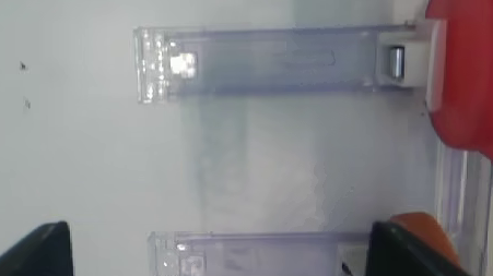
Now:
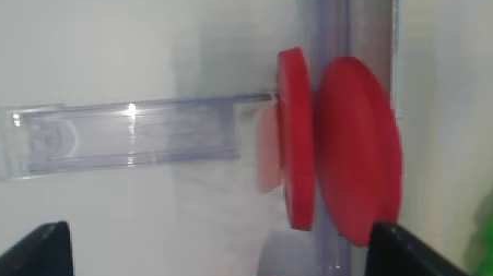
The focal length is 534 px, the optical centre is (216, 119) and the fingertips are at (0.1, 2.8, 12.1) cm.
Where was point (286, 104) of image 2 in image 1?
[479, 18]
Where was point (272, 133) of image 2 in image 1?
[443, 54]
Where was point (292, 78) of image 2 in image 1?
out of view
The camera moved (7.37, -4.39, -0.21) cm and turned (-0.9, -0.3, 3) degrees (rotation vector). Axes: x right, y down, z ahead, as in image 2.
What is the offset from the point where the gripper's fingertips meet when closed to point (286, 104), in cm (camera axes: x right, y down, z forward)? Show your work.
In image 1: (479, 18)
Lens distortion: small
With the camera's turn undone = (479, 18) rotated by (0.9, 0.3, -3) degrees = (477, -5)
Parallax in x = 477 - 286 = 191 px
Pixels from centre = 477 - 216 = 261 px
Depth = (focal length * move right - pixels from centre * move ahead) / parallax = (534 * 7.37 - 261 * (-0.21)) / 191 = (3935.58 - (-54.81)) / 191 = 3990.39 / 191 = 20.9 cm
Right of the camera = (x - centre x) * depth / focal length = (286 - 216) * 20.9 / 534 = 2.7 cm
Down from the camera = (y - centre y) * depth / focal length = (104 - 119) * 20.9 / 534 = -0.6 cm
From the fingertips = (right, down, depth) - fingertips = (2.7, -0.6, 20.9) - (0.1, 2.8, 12.1) = (2.6, -3.4, 8.8) cm
Would closing now pinch that exact spot? no
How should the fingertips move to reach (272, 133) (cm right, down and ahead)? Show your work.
In image 1: (443, 54)
Lens distortion: small
With the camera's turn undone = (443, 54) rotated by (0.9, 0.3, -3) degrees = (443, 33)
Parallax in x = 443 - 272 = 171 px
Pixels from centre = 443 - 216 = 227 px
Depth = (focal length * move right - pixels from centre * move ahead) / parallax = (534 * 7.37 - 227 * (-0.21)) / 171 = (3935.58 - (-47.67)) / 171 = 3983.25 / 171 = 23.3 cm
Right of the camera = (x - centre x) * depth / focal length = (272 - 216) * 23.3 / 534 = 2.4 cm
Down from the camera = (y - centre y) * depth / focal length = (133 - 119) * 23.3 / 534 = 0.6 cm
From the fingertips = (right, down, depth) - fingertips = (2.4, 0.6, 23.3) - (0.1, 2.8, 12.1) = (2.3, -2.2, 11.2) cm
Would closing now pinch that exact spot? no
